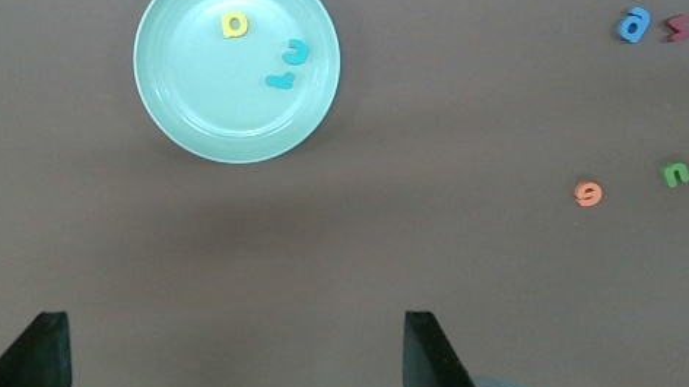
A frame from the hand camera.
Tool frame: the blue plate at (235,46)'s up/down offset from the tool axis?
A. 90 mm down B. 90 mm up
B. 90 mm up

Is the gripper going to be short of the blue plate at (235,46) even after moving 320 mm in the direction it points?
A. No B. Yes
B. Yes

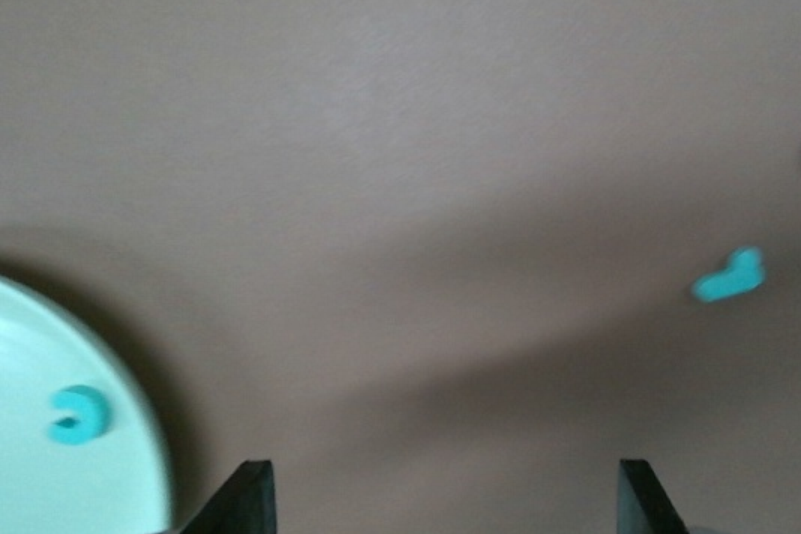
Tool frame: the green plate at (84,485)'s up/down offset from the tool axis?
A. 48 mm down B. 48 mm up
A. 48 mm down

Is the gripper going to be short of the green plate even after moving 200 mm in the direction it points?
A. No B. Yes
A. No

